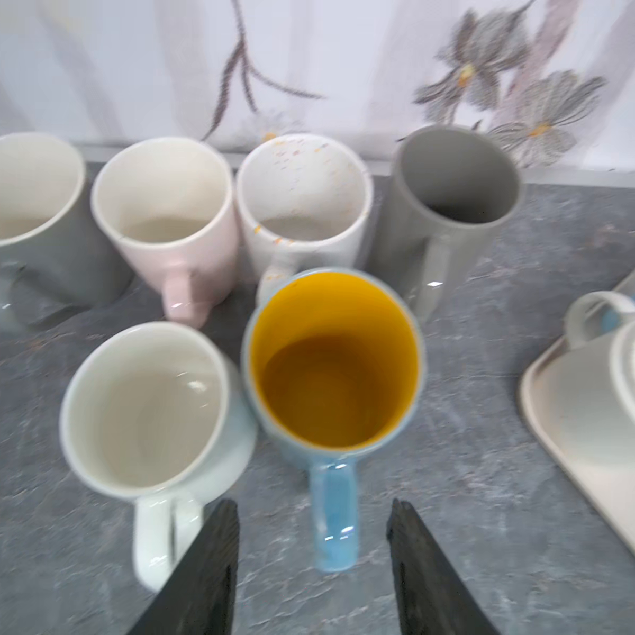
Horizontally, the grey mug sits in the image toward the right.
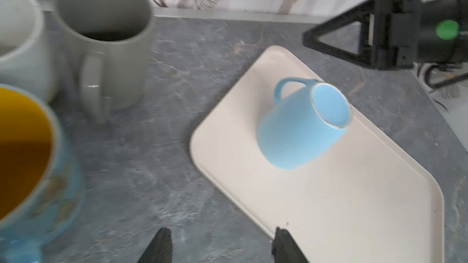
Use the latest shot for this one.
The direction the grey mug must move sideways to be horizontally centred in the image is right.
